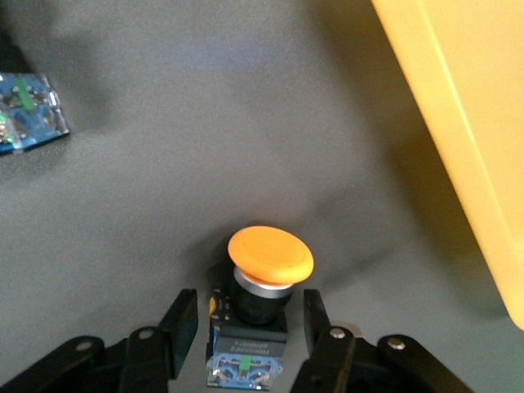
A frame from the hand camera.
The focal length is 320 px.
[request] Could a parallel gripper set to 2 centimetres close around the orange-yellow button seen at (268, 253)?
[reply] no
